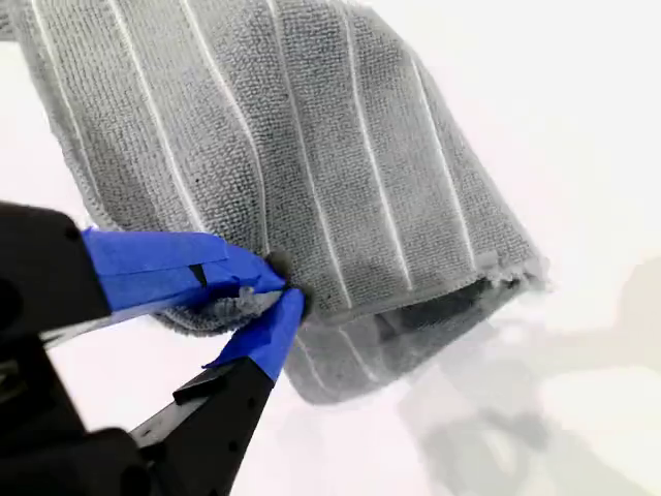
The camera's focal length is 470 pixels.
(1) quick q: the spot at 390,469 farther from cam than the spot at 463,62?
(1) No
(2) Yes
Solution: (2) Yes
(2) What distance separates the spot at 580,291 from the camera?
(1) 73 mm
(2) 283 mm
(3) 180 mm
(4) 115 mm
Solution: (3) 180 mm
(3) Find the depth of the spot at 486,441.
(1) 108 mm
(2) 214 mm
(3) 54 mm
Solution: (2) 214 mm
(4) Am I right that the spot at 552,176 is closer to the camera than the spot at 379,422, or not?
(1) Yes
(2) No
Solution: (1) Yes
(5) Depth of the spot at 437,186 from the viewer?
(1) 177 mm
(2) 1117 mm
(3) 605 mm
(4) 328 mm
Solution: (1) 177 mm
(6) Length of the straight line joining the spot at 486,441 and the spot at 437,186?
(1) 67 mm
(2) 122 mm
(3) 37 mm
Solution: (2) 122 mm
(7) Report the point-to-point distance between the spot at 390,469 and the spot at 379,422.
(1) 26 mm
(2) 55 mm
(3) 116 mm
(4) 244 mm
Solution: (1) 26 mm
